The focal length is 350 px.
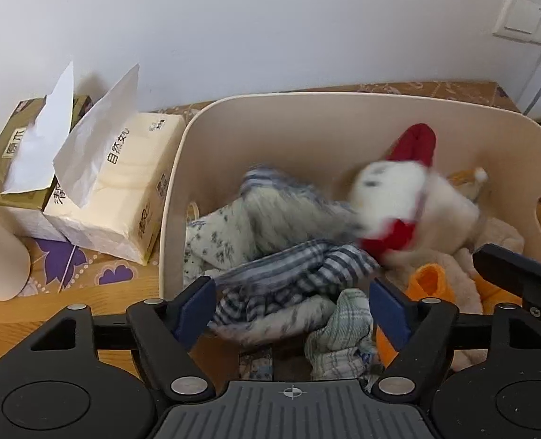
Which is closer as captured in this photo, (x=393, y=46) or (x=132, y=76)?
(x=132, y=76)

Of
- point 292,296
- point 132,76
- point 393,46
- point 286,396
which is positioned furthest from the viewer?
point 393,46

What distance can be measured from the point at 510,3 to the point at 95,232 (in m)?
0.525

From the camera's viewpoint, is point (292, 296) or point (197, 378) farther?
point (292, 296)

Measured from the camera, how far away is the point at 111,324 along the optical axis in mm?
92

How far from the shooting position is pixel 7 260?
0.842 feet

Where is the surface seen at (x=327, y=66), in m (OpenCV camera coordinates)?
(0.066, -0.182, 0.381)

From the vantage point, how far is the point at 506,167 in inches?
10.50

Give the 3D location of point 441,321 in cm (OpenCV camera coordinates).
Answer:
(4.6, 2.8, 8.4)

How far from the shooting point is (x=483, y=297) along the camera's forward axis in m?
0.198

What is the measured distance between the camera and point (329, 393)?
61mm

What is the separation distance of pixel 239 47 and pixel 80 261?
0.279 m

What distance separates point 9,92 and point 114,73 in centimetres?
15.1

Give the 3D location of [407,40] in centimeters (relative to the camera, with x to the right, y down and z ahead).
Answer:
(16.1, -21.5, 35.2)

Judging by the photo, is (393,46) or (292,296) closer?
(292,296)

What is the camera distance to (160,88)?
374 millimetres

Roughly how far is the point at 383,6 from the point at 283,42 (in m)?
0.119

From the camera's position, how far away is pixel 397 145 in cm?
26.4

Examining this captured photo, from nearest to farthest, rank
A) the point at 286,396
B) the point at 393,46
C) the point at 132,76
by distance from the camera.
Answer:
the point at 286,396, the point at 132,76, the point at 393,46

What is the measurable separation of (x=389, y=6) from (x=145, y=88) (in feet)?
0.964

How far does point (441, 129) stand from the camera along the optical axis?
0.828ft

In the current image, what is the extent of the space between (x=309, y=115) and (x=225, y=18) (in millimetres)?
164

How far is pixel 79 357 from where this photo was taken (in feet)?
0.222
